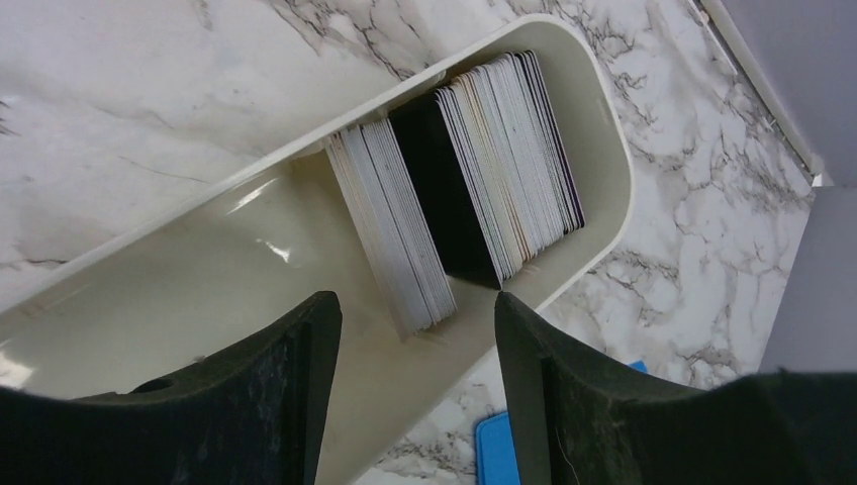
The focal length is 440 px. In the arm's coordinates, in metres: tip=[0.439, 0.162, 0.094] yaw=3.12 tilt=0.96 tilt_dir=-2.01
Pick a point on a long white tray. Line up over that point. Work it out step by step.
Long white tray: pixel (162, 297)
Where the gripper would land: (384, 292)
Error right in the image: about -0.077 m
Error up in the image: about -0.002 m
Image right, in the arm's axes = (cos(yaw), sin(yaw)) = (cos(3.12), sin(3.12)) = (-1.000, 0.022)
Image up, in the arm's axes = (-sin(yaw), cos(yaw)) = (-0.022, -1.000)
Move = error right * image right + error up * image up = -0.077 * (-1.000, 0.022) + (-0.002) * (-0.022, -1.000) = (0.077, 0.000) m
Goal = tip + move = (0.439, 0.162) + (0.077, 0.000) = (0.516, 0.162) m
Distance to move = sqrt(0.077^2 + 0.000^2) = 0.077 m
Lined up before moving (within 0.02 m)? 0.077 >= 0.02, so no
